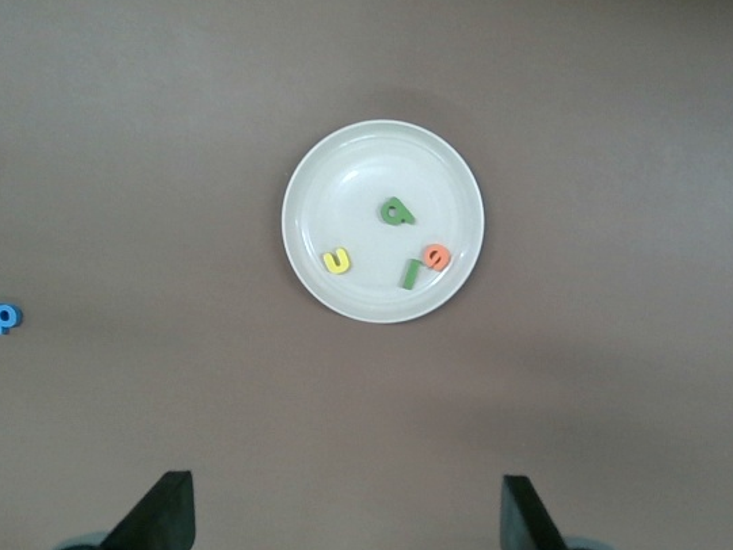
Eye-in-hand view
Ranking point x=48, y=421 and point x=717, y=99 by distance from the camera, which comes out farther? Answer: Point x=48, y=421.
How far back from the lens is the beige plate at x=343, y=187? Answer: Approx. 0.53 metres.
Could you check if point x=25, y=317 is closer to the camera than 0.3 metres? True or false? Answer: False.
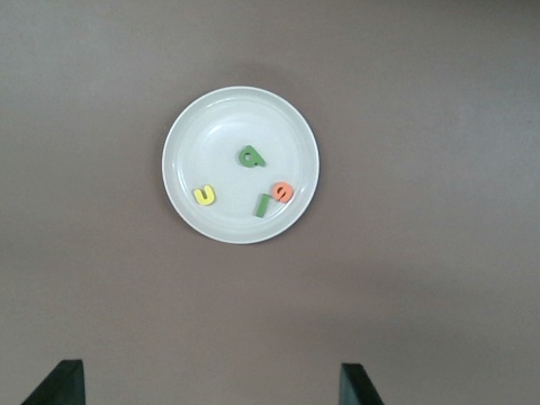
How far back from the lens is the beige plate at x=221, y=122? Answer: Approx. 0.56 metres.
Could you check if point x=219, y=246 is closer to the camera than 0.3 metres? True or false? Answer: False.
